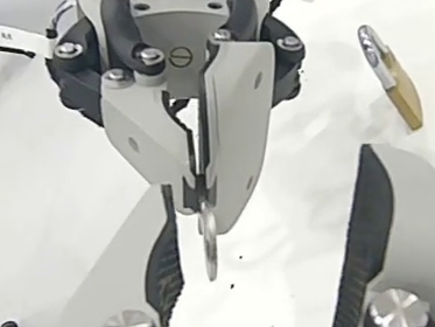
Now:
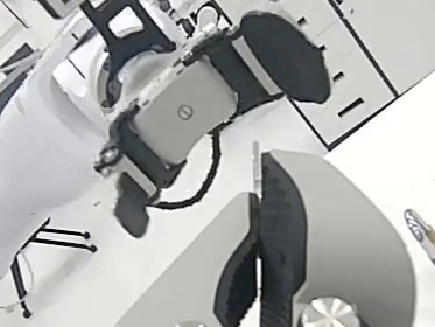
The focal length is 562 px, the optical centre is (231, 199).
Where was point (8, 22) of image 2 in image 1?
out of view
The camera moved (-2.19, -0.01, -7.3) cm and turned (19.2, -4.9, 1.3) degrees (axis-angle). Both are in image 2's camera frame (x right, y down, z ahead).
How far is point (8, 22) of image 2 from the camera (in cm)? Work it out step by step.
In image 1: out of view, so can't triangulate
Depth ~ 580.3 cm
